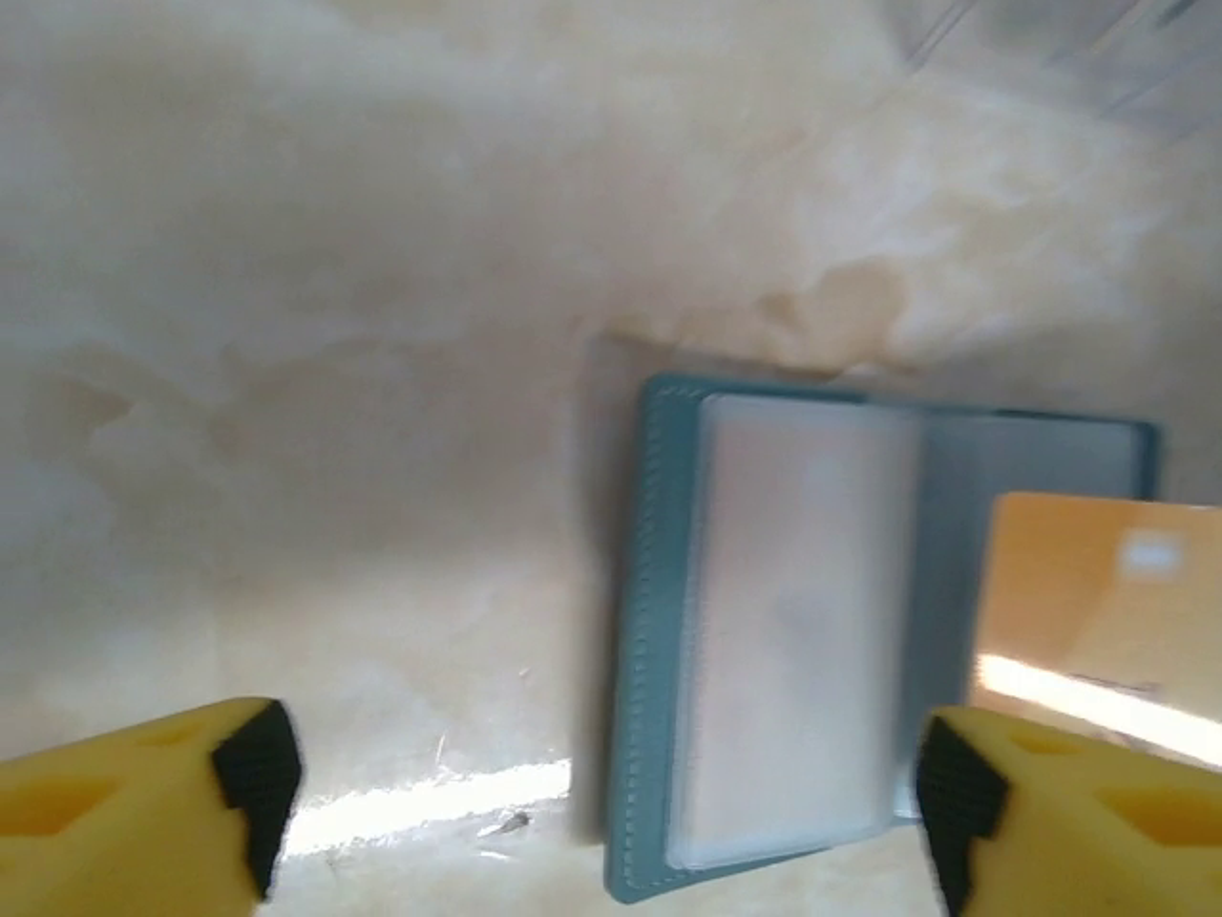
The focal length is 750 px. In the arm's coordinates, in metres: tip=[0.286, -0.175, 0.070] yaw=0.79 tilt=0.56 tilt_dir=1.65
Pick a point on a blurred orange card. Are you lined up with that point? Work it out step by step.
Blurred orange card: pixel (1098, 602)
Spot straight below the gripper: (492, 629)
Error right in the image ~ 0.105 m
Error up in the image ~ 0.007 m
Image right, in the arm's axes = (cos(yaw), sin(yaw)) = (cos(0.79), sin(0.79)) = (0.704, 0.710)
Image up, in the arm's axes = (-sin(yaw), cos(yaw)) = (-0.710, 0.704)
Move = error right * image right + error up * image up = 0.105 * (0.704, 0.710) + 0.007 * (-0.710, 0.704) = (0.069, 0.079) m
New position = tip + move = (0.286, -0.175) + (0.069, 0.079) = (0.355, -0.096) m
Distance to move = sqrt(0.069**2 + 0.079**2) = 0.105 m
Lined up (within 0.02 m)? 0.105 >= 0.02, so no
